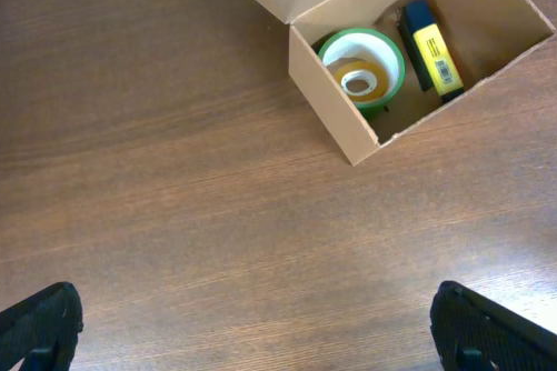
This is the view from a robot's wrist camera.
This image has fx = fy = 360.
Operator: Report the horizontal and vertical correction that brings the gripper in line with the box seen at [495, 27]. I need it in cm. Roughly is fine. Tell me briefly.
Robot: The move is 24 cm right and 4 cm up.
Operator: How far apart are the jaw tips and the small yellow tape roll seen at [364, 71], in cm? Roughly is fine. Tell me briefly.
Robot: Approximately 36 cm.
Operator: How much more must the gripper move forward for its fingers to be level with the box seen at [495, 27], in cm? Roughly is fine. Tell me briefly.
Robot: 32 cm in the pointing direction.
